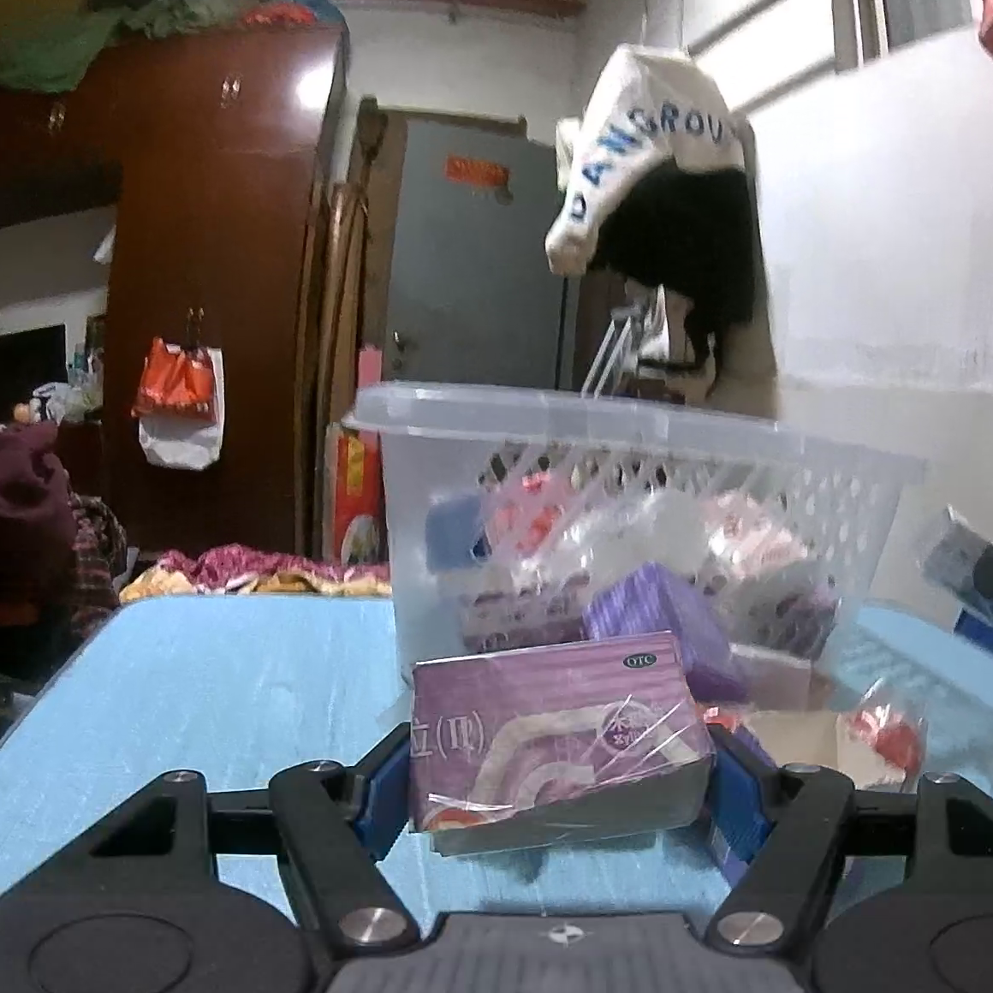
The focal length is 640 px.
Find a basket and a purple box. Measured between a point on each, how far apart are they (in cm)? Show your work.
Basket: at (462, 448), depth ≈ 22.6 cm
Purple box: at (652, 599), depth ≈ 23.2 cm
Gap across the image ≈ 8.8 cm
Depth gap = 23.2 − 22.6 = 0.6 cm
Straight-line distance = √(gap across the image² + depth gap²) = √(8.8² + 0.6²) = 8.8 cm
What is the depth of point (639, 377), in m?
1.764
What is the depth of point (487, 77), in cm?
228.0
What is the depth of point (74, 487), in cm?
191.0
